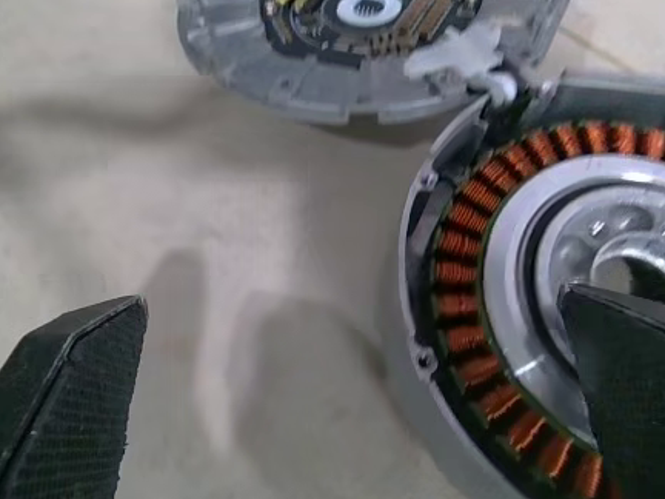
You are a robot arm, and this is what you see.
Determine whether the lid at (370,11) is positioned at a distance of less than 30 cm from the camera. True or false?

True.

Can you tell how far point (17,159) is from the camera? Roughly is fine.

16 cm.

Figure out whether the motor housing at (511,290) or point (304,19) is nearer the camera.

The motor housing at (511,290).

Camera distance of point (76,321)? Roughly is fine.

8 cm.

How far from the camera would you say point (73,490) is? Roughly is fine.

7 cm.

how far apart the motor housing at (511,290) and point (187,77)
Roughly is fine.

11 cm.

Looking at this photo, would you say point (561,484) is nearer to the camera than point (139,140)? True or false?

True.

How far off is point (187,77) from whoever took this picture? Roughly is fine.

17 cm.

